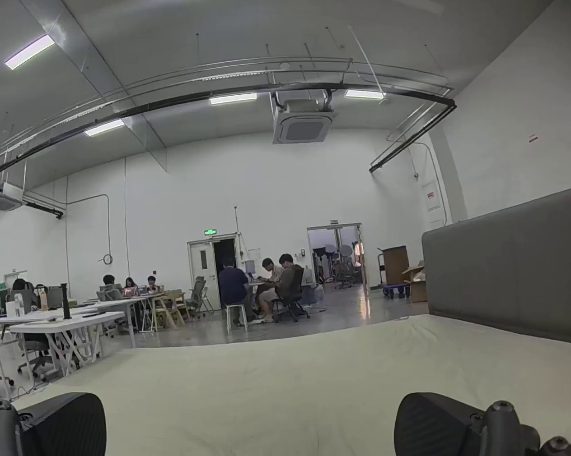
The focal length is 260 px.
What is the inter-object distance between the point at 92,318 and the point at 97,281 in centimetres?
715.6

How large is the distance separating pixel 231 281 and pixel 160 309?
164.1cm

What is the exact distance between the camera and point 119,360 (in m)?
1.02

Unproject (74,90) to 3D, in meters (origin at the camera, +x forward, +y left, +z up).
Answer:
(3.699, 4.183, 3.167)

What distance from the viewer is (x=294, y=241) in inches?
288.25

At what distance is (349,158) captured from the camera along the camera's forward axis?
800.6 centimetres

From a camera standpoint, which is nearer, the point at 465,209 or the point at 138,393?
the point at 138,393

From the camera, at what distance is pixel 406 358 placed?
804 mm

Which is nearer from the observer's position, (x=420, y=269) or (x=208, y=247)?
(x=420, y=269)

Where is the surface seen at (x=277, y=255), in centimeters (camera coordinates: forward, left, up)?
(719.4, 23.0, -76.9)

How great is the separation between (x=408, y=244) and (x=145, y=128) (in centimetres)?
827.2

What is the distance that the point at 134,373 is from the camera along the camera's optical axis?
2.773ft

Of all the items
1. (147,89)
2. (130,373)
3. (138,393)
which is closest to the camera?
(138,393)

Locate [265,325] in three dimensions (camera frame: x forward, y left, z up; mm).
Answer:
(4198, 324, -1683)

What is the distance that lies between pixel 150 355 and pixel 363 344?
43.60 inches

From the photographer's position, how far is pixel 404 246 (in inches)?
216.72

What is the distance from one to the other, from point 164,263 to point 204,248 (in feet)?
4.18

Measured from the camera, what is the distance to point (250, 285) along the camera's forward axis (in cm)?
430.5

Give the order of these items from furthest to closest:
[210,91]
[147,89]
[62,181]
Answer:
[62,181] > [147,89] > [210,91]

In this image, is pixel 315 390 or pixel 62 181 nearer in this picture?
pixel 315 390

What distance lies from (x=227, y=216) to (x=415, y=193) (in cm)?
604.0

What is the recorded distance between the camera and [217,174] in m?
7.41

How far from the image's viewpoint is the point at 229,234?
7.12 m
